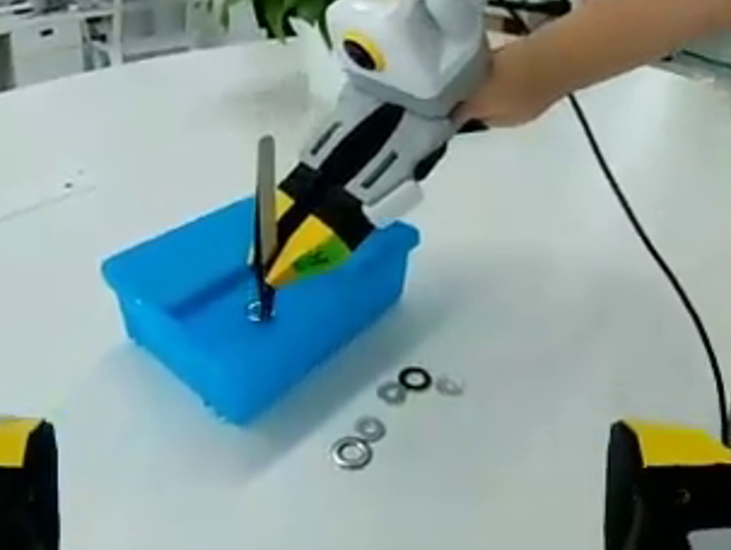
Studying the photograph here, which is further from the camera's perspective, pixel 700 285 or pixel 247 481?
pixel 700 285

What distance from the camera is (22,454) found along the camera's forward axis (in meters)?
0.080

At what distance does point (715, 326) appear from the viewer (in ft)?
1.086

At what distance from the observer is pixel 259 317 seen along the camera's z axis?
1.008 feet

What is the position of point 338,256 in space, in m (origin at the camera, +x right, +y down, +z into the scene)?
(-0.014, -0.010, 0.278)

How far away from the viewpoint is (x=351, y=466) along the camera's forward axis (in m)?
0.237

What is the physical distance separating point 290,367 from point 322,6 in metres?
0.529

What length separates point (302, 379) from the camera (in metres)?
0.283

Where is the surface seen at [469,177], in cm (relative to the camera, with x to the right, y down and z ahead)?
(11.4, -10.4, 53.9)

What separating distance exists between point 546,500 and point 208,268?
0.255m

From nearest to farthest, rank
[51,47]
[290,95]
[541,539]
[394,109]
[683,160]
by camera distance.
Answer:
[541,539] → [394,109] → [683,160] → [290,95] → [51,47]

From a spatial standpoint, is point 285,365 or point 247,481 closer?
point 247,481

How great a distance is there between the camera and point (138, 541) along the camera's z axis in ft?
0.612

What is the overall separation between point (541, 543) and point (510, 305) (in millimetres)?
186

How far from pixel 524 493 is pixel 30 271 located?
1.215ft

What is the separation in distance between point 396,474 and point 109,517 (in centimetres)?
13.6

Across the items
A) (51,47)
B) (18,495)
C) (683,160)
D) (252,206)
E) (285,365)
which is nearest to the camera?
(18,495)

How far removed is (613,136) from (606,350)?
0.524m

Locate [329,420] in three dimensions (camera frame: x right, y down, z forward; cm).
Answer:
(-1.8, 7.7, 26.1)

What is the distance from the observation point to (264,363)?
0.799 ft

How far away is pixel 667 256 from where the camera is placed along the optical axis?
16.40 inches

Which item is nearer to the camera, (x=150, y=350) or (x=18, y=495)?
(x=18, y=495)

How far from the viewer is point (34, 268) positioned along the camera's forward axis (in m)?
0.341
